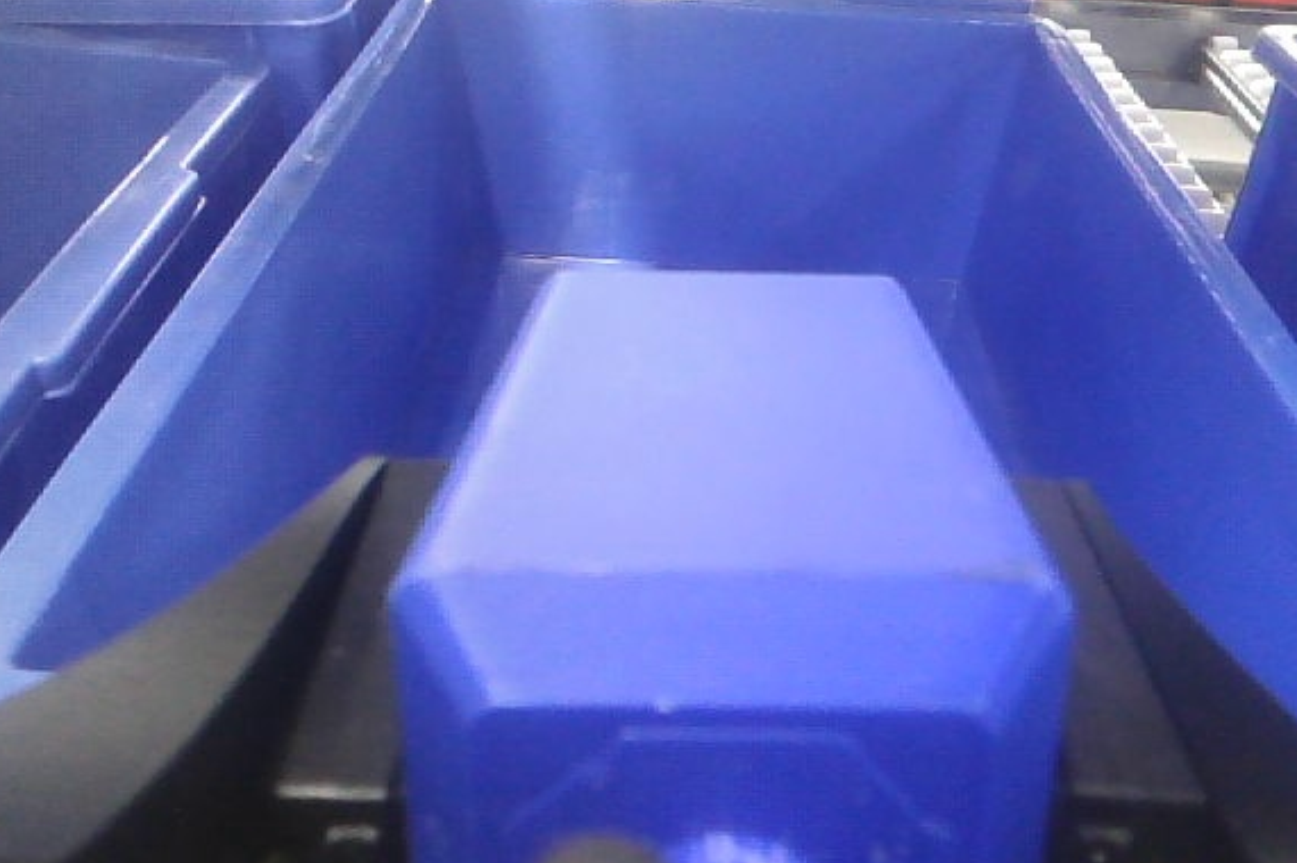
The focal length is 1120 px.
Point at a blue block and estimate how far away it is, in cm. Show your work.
Position in the image: (728, 598)
Opposite edges: (396, 584), (1059, 584)
Span in pixels = 1059 − 396 = 663 px
True span ≈ 4.1 cm
Distance = focal length × true span ÷ span in pixels = 1120 × 4.1 ÷ 663 = 6.9 cm
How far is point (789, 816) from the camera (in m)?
0.064
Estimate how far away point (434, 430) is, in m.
0.532
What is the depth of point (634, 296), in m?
0.112
